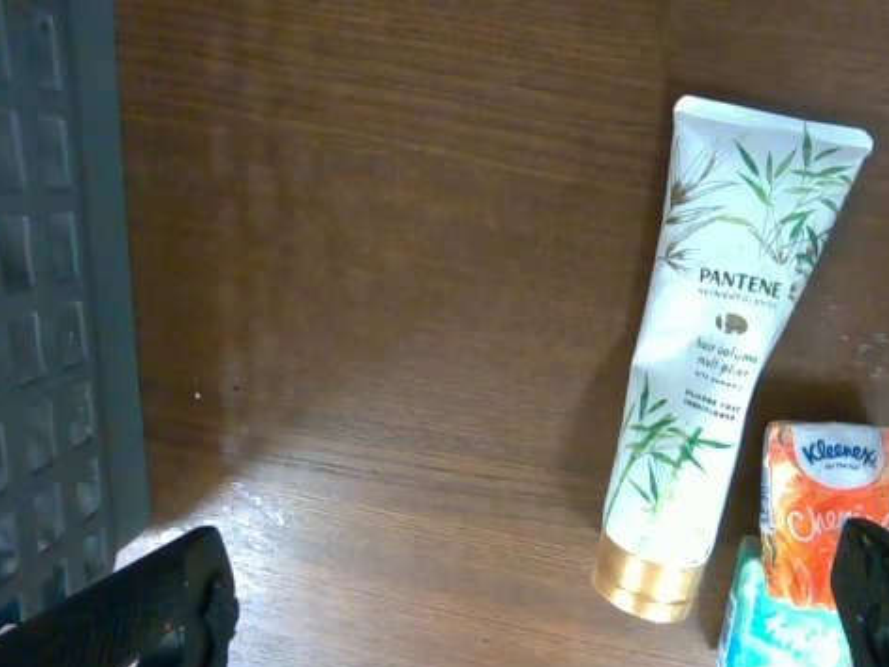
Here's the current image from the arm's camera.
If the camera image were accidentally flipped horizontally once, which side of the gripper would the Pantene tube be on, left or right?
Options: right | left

left

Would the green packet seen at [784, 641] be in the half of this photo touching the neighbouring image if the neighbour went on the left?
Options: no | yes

no

